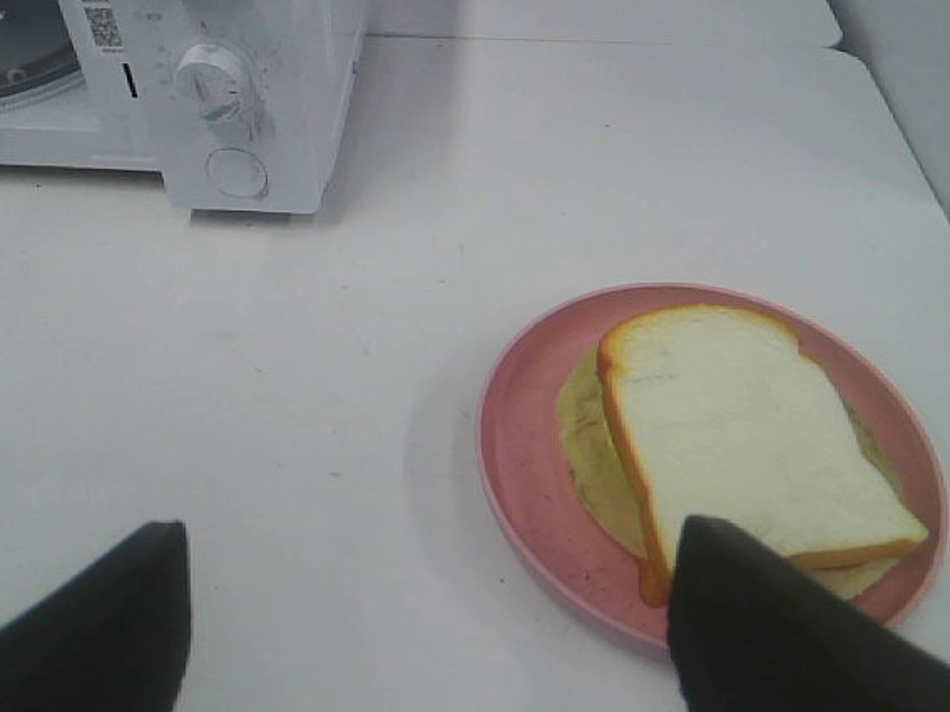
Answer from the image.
Question: Sideways move to line up with the sandwich at (741, 445), please. (in centimetres)
Answer: right by 13.9 centimeters

Question: Tell me whether the jaws would still fall short of the sandwich at (741, 445) once pushed 10 centimeters along their axis.
Answer: yes

Question: Report the distance the pink plate at (524, 478) lies ahead of the fingertips along the gripper's heading. (in centimetres)
Answer: about 25.6 centimeters

